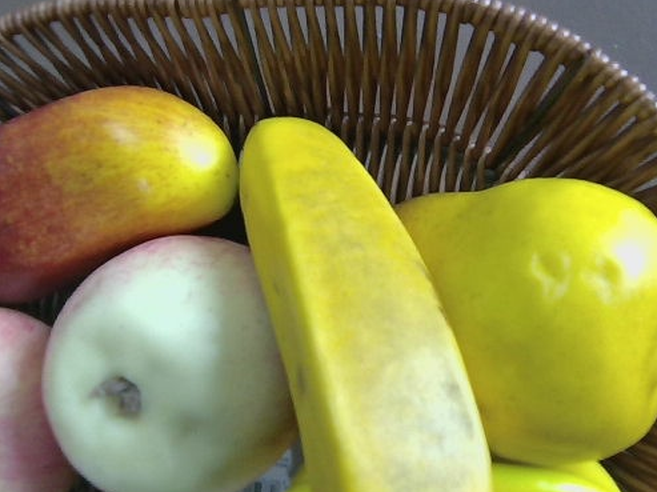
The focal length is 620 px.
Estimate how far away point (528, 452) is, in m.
0.154
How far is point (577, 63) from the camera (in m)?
0.173
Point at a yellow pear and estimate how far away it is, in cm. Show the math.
Pixel: (540, 311)
Edge pixels: (520, 181), (624, 448)
Apparent size = sqrt((624 - 520)**2 + (448 - 181)**2) = 287 px
Actual size ~ 7.1 cm
Depth = focal length * actual size / apparent size = 620 * 7.1 / 287 = 15.3 cm
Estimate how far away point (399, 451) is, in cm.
11.6
